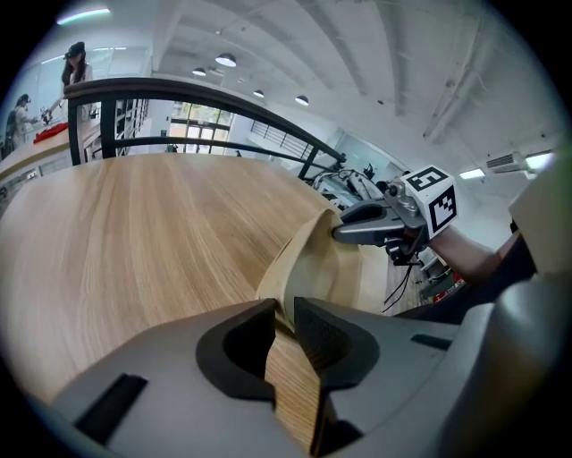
Question: I want to know how far point <381, 125> is from the camera. Measure in meters.
Answer: 3.45

Question: what is distance of point <205, 118> to the camera
Measure in meters.
Answer: 5.00

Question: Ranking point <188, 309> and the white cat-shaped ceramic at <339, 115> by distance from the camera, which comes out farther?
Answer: Not in frame.

Question: Locate a wall and estimate the distance from the camera (meters).
Answer: <359, 152>, 4.73 m

